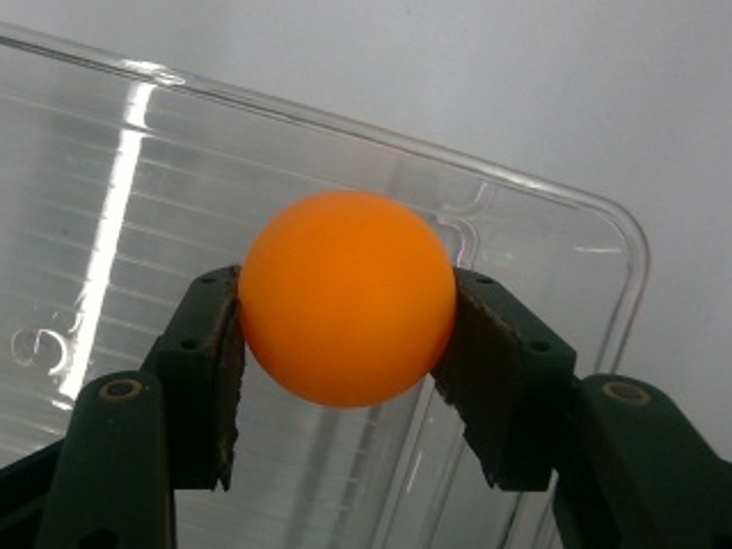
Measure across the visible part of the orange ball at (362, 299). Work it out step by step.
Real span ≈ 3.6 cm
Opposite edges: (241, 299), (454, 299)
Span in the image = 454 - 241 = 213 px
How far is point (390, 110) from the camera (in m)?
0.156
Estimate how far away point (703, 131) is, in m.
0.155
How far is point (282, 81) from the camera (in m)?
0.155
